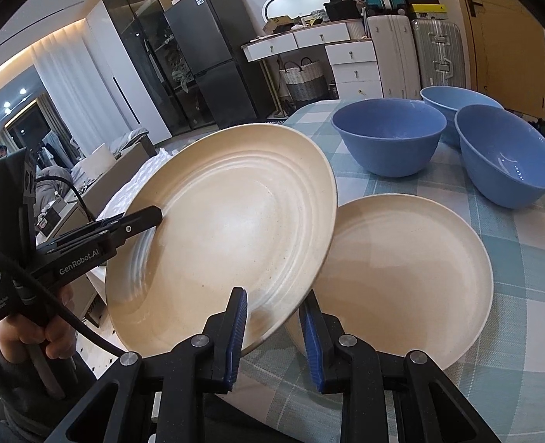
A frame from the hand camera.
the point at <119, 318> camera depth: 15.4 cm
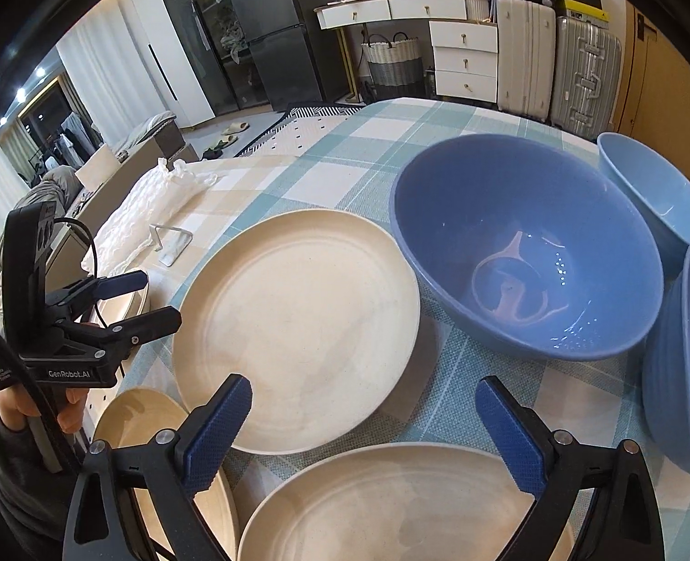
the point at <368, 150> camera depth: 35.1 cm
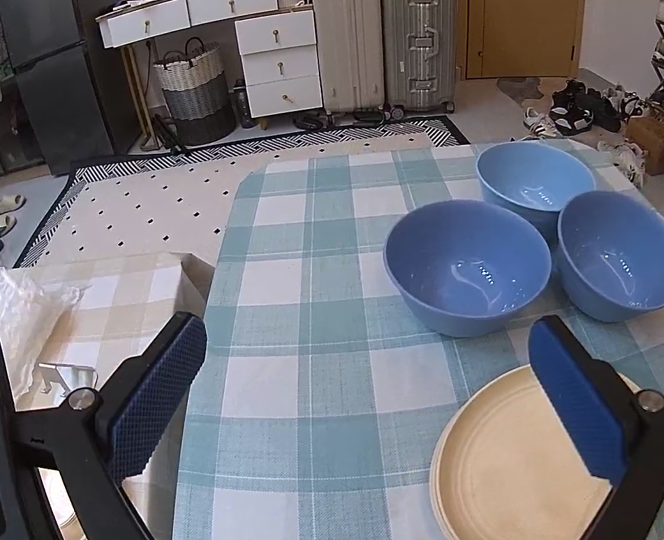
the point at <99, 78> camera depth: 177.8 cm
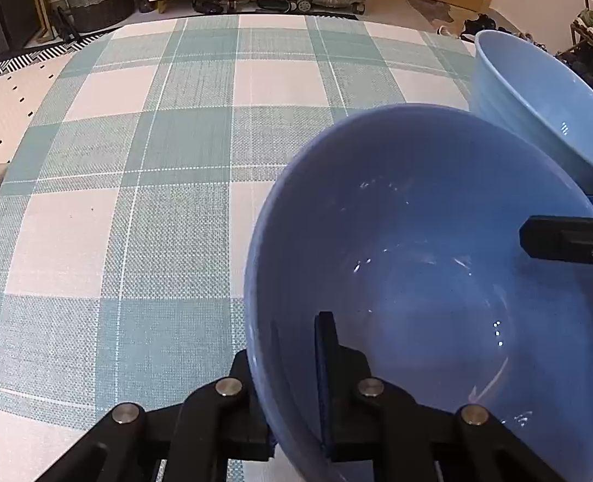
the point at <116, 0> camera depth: 129.8 cm
